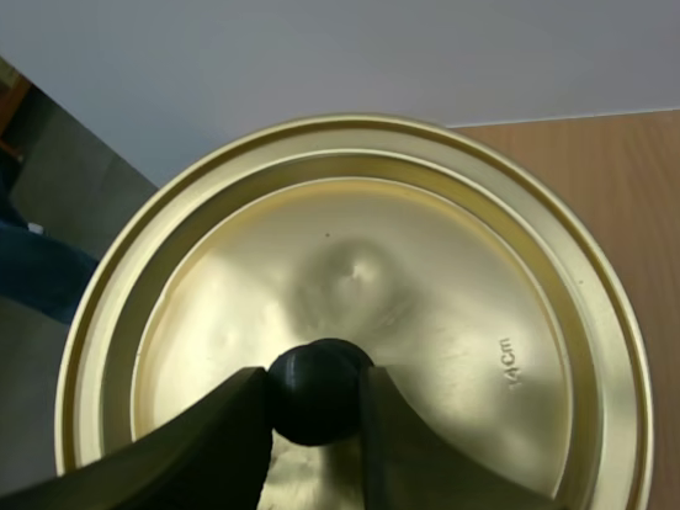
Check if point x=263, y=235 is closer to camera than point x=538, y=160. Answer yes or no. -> yes
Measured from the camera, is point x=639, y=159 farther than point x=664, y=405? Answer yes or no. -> yes
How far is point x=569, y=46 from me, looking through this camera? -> 283 mm from the camera.
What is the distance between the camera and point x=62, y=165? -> Close to 1901 mm.
